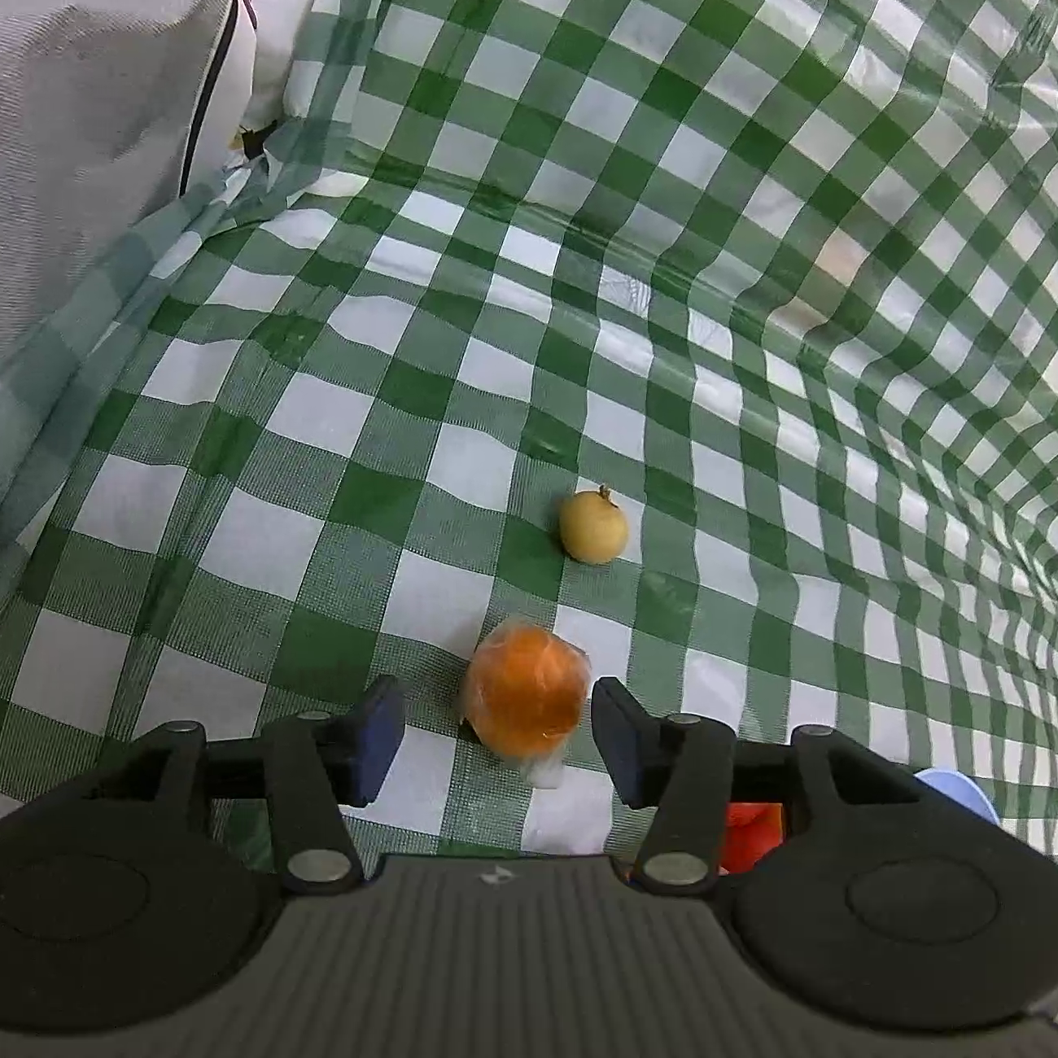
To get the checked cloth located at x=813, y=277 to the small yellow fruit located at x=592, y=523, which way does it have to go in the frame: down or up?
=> down
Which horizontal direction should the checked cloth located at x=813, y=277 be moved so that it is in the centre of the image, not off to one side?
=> left
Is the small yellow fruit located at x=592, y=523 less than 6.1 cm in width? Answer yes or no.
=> Yes.
